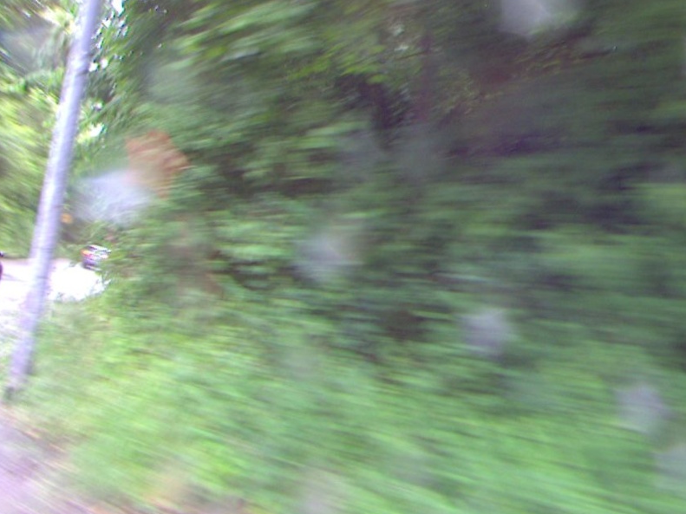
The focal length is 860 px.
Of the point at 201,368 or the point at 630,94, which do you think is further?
the point at 201,368

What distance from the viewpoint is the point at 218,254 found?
692 centimetres

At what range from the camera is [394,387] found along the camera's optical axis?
5336 mm

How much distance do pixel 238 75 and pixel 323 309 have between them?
182 centimetres

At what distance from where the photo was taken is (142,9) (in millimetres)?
9506

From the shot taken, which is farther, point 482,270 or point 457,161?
point 457,161

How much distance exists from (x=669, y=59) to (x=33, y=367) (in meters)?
5.38

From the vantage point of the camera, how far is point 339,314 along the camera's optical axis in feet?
19.2

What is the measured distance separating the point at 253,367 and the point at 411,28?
2487 mm

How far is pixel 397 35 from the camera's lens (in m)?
5.20

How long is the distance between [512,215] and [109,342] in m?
3.90

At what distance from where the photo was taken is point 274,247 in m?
6.11

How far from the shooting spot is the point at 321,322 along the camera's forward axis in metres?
5.72

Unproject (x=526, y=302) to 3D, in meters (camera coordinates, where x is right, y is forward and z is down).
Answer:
(0.96, 4.41, 0.23)

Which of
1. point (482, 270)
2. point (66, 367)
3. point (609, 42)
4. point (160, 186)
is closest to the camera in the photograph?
point (609, 42)

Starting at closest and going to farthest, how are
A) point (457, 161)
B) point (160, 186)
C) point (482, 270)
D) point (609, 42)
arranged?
point (609, 42) < point (482, 270) < point (457, 161) < point (160, 186)

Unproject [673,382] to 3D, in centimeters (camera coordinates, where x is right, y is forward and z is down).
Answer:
(142, 351, 53)

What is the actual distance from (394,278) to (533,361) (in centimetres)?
215

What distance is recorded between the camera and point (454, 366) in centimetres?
435

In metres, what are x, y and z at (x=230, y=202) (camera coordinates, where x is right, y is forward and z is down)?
(-0.81, 6.75, -0.39)

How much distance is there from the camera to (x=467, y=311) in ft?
14.7

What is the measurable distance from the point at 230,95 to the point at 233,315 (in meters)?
1.58

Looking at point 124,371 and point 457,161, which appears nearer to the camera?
point 457,161
